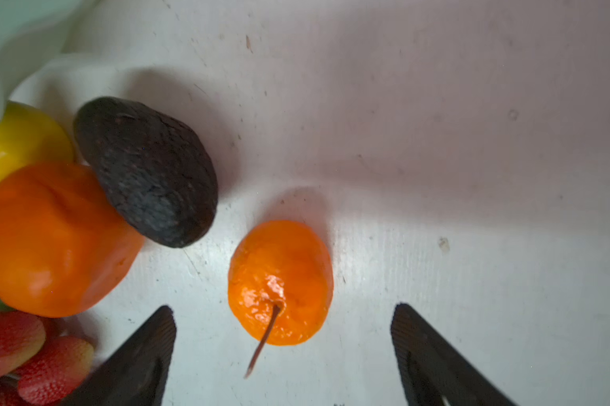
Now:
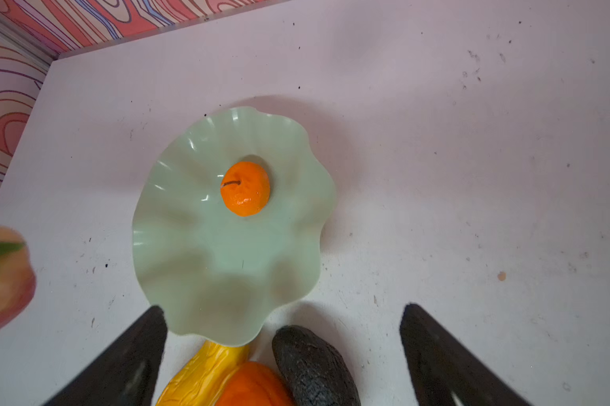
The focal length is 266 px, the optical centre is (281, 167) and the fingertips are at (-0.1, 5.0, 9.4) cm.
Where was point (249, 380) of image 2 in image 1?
[23, 180]
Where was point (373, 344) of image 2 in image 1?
[246, 111]
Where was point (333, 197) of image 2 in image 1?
out of view
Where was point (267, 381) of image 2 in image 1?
[66, 179]
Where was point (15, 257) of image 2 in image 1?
out of view
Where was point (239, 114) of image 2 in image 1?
out of view
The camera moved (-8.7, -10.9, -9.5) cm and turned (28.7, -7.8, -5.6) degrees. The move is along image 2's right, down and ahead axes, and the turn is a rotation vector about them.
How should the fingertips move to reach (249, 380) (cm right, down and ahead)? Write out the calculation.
Match in image 1: (23, 180)
Lens distortion: small
Without the rotation = (23, 180) rotated by (-28.7, 7.8, 5.6) degrees = (52, 292)
Disparity in x = 52 − 249 = -197 px
Pixels from centre = 52 − 281 = -229 px
Depth = (focal length × move right − pixels from centre × move ahead) / disparity = (266 × (-8.7) − (-229) × (-9.5)) / (-197) = (-2314.2 − 2175.5) / (-197) = -4489.7 / (-197) = 22.8 cm
Right of the camera ≈ -2.7 cm
Down from the camera ≈ 17.1 cm
Offset = (right, down, depth) − fingertips = (-2.7, 17.1, 22.8) − (-0.1, 5.0, 9.4) = (-2.6, 12.1, 13.4) cm
Between the fingers? no
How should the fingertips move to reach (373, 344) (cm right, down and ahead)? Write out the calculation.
Match in image 1: (246, 111)
Lens distortion: small, but non-square pixels can throw off triangulation
Depth by eye ≈ 25.1 cm
Right of the camera ≈ 8.7 cm
Down from the camera ≈ 15.7 cm
Offset = (right, down, depth) − fingertips = (8.7, 15.7, 25.1) − (-0.1, 5.0, 9.4) = (8.8, 10.7, 15.7) cm
Between the fingers? no
